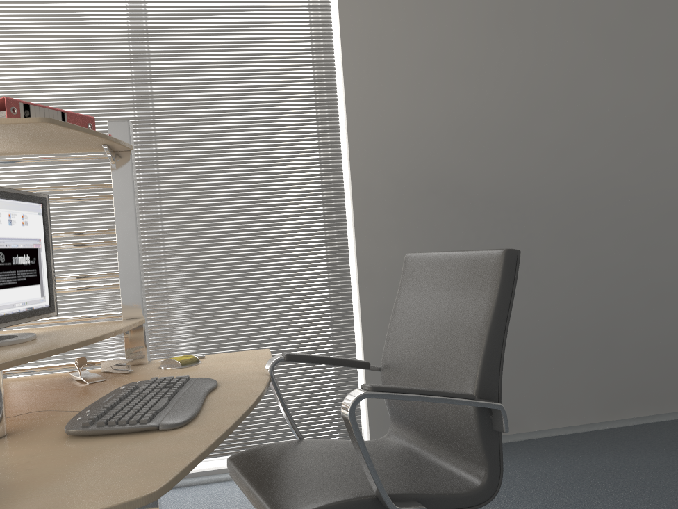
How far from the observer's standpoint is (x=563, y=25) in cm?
331

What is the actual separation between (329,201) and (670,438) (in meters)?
2.09

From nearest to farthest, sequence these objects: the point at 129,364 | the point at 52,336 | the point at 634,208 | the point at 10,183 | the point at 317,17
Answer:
the point at 52,336 → the point at 129,364 → the point at 10,183 → the point at 317,17 → the point at 634,208

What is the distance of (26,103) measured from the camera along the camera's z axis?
1702 millimetres

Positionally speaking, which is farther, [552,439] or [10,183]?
[552,439]

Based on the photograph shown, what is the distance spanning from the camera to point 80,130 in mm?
1738

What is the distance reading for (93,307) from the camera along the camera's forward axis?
2950 millimetres

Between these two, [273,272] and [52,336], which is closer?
[52,336]

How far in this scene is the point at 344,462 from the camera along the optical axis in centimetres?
156

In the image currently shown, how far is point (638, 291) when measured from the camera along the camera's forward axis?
3.39 meters

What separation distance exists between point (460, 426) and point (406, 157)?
6.20 feet

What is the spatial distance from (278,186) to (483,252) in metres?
1.73

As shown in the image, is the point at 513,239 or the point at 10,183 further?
the point at 513,239

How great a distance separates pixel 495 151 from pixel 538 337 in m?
1.01

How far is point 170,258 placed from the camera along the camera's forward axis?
3018mm

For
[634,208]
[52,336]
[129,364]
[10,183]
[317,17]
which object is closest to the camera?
[52,336]

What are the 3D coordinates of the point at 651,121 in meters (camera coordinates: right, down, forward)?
(1.73, -0.74, 3.41)

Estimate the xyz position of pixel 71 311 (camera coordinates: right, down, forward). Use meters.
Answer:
(-1.27, 0.27, 2.94)

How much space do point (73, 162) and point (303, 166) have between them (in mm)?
1102

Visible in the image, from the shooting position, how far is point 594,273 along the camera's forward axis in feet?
11.0

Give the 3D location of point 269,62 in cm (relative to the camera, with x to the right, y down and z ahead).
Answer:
(-35, -97, 310)

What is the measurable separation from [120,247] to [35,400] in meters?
0.61

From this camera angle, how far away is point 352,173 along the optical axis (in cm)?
311
